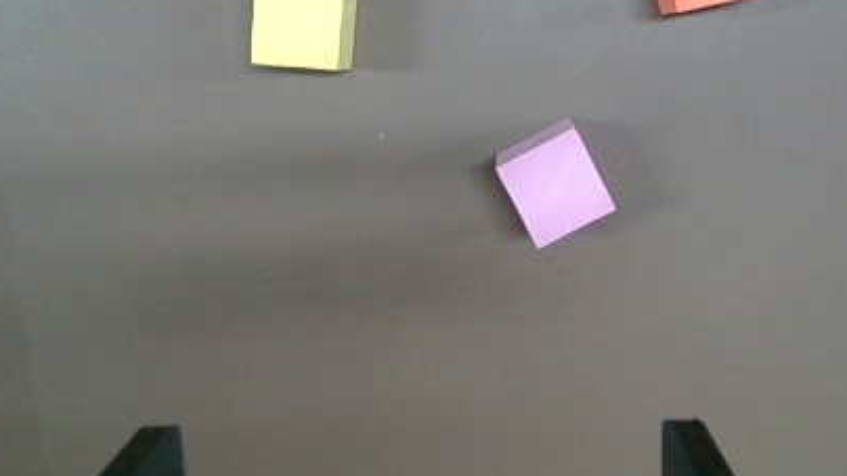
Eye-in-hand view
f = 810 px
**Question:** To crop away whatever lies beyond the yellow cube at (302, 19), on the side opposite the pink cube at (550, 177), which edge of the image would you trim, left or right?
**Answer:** left

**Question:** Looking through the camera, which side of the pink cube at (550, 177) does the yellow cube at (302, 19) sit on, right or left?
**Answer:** left

